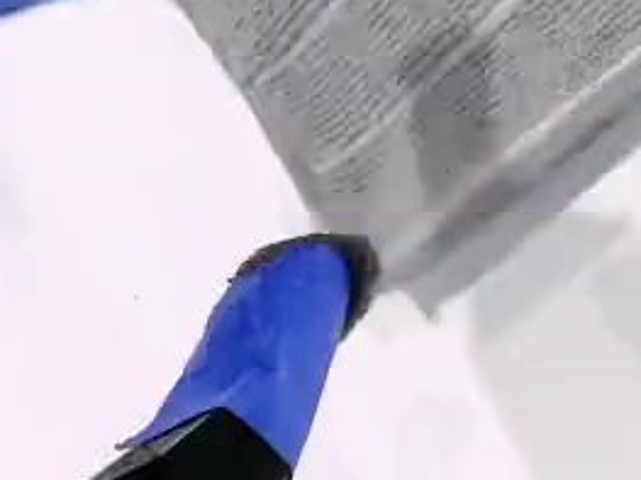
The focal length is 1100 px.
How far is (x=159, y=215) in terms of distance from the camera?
26.4 centimetres

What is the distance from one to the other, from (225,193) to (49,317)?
0.069 meters

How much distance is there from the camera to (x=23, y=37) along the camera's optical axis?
0.278m

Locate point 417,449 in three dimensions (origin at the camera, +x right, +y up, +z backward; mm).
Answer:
(21, -44, -235)

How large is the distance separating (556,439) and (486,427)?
15mm

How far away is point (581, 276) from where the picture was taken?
20.5cm

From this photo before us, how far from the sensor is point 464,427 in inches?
8.94

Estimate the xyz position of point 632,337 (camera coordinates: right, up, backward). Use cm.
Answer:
(5.8, -1.8, -20.2)

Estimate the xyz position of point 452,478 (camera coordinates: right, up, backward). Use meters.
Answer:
(0.027, -0.049, -0.231)

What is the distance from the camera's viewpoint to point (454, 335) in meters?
0.224

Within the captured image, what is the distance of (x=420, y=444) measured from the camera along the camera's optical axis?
0.769 feet

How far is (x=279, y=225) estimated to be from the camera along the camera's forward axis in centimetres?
24.1

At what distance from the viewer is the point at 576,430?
0.697 feet

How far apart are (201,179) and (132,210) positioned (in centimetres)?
2.4

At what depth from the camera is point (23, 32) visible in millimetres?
278
